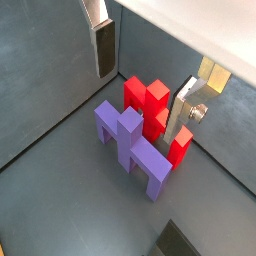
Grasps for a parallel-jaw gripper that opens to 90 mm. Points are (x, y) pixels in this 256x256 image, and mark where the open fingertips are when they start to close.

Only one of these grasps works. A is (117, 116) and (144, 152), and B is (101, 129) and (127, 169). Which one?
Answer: A

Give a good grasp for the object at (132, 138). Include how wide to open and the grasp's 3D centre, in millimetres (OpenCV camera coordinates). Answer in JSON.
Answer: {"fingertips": [[115, 154], [149, 125]], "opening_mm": 72, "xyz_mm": [14, 13, 261]}

